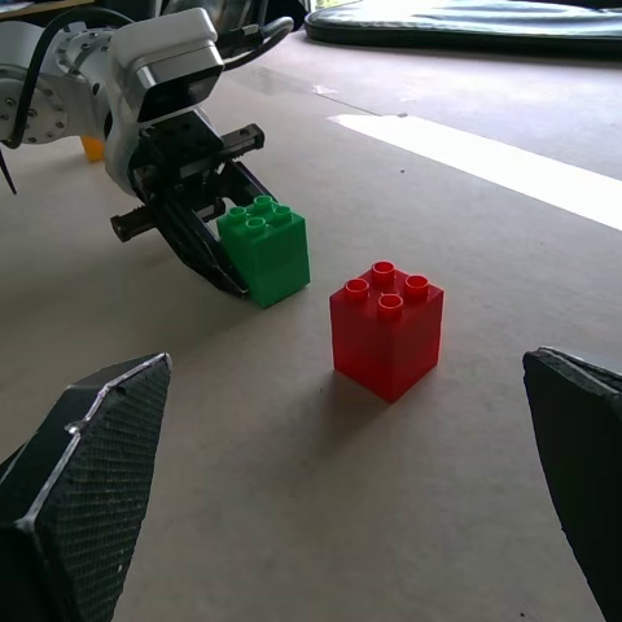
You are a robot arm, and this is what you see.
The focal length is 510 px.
Please work out how wide the red cube seen at (385, 314) is. Measure in cm.
4.1
The red cube seen at (385, 314) and the green cube seen at (262, 233): distance? Measure in cm.
8.1
Am I right that the green cube seen at (262, 233) is wider than 7 centimeters? Reply YES or NO.
NO.
The green cube seen at (262, 233) or the red cube seen at (385, 314): which one is farther away from the camera?
green cube
